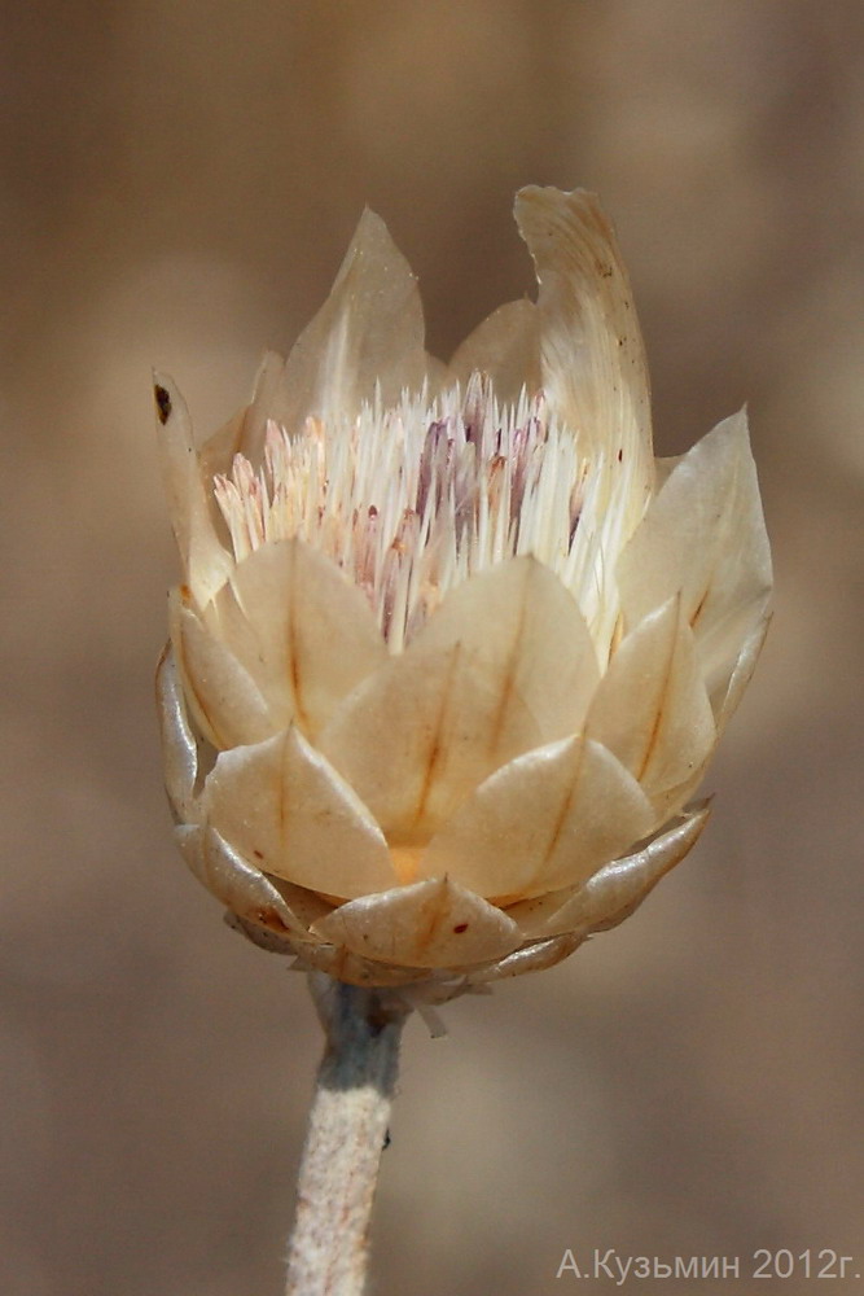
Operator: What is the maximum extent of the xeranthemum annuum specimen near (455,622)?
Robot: 15 millimetres
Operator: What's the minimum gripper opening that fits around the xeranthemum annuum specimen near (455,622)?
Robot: 11 millimetres
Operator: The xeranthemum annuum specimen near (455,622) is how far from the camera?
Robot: 40 millimetres
